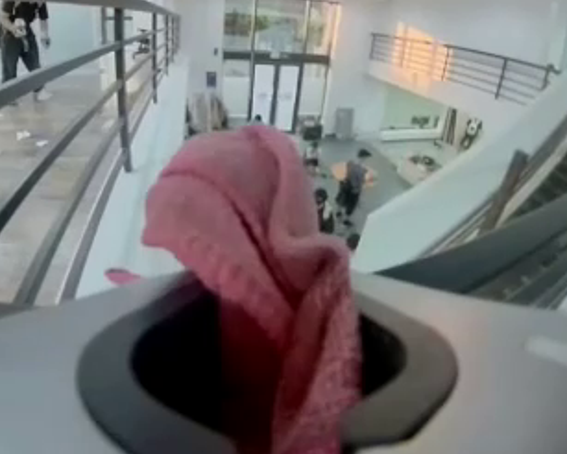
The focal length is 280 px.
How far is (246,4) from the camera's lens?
18.659 feet

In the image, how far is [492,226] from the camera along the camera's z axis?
3.355 metres

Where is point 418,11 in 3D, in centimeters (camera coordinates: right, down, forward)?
(373.6, -521.7, 539.7)

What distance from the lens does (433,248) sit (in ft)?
10.354

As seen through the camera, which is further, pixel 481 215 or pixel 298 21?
pixel 298 21

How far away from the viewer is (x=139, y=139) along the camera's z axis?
5.233 feet

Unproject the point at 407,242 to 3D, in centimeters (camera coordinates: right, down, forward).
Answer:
(129.7, 21.2, 294.8)

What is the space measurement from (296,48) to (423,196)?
6.667 m

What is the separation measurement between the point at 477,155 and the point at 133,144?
3.111 m

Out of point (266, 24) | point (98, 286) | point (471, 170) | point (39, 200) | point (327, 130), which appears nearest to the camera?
point (98, 286)

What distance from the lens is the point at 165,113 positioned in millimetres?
2018

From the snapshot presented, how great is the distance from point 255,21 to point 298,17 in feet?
4.308

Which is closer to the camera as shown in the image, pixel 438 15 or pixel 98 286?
pixel 98 286

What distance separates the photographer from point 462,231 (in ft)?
10.658

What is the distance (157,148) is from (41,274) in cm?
124.3

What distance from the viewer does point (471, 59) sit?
4.620 metres

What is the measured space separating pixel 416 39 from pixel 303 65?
11.075ft

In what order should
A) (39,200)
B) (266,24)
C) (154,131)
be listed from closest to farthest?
(39,200) → (154,131) → (266,24)

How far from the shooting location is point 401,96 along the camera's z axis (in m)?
8.981

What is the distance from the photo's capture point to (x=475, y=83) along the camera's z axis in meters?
4.761

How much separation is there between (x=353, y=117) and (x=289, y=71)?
9.366 ft

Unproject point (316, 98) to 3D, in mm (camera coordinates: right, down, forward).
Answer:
(1161, -4079, 8321)

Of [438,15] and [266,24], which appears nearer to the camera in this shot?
[438,15]
